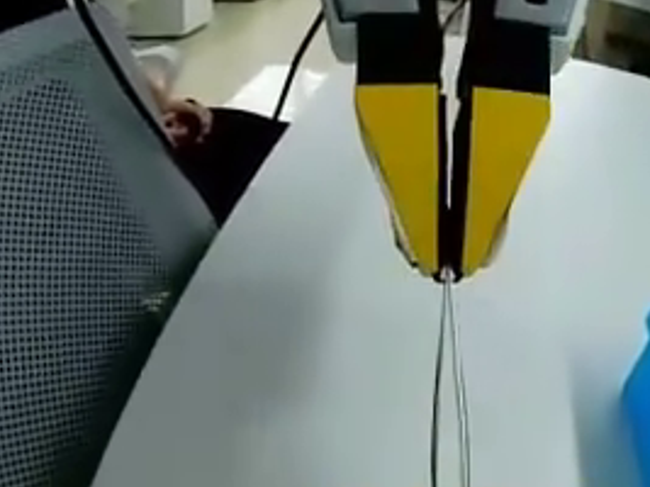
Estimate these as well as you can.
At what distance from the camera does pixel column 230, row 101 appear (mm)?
That's 2281 mm.
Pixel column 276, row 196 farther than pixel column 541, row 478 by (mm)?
Something like 162 mm.
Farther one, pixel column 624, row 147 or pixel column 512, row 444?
Pixel column 624, row 147 is farther.
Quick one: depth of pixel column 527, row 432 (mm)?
I'd estimate 202 mm.
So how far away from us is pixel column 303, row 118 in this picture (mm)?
Roughly 440 mm from the viewpoint.
